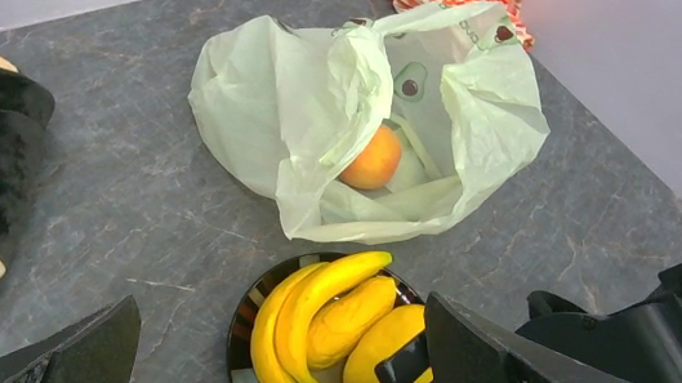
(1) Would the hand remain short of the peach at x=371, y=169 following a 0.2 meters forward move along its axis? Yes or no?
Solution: Yes
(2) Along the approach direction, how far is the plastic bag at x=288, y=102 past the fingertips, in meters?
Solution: Looks like 0.310 meters.
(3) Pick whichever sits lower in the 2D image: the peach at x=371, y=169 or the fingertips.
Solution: In the 2D image, the fingertips appear lower than the peach at x=371, y=169.
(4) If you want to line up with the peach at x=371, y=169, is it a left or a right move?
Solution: The answer is right.
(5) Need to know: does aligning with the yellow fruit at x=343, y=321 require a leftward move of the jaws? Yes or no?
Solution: No
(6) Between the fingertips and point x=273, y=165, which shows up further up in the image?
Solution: In the image, point x=273, y=165 appears further up.
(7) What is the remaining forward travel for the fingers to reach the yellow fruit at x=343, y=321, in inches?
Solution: 6.3 inches.
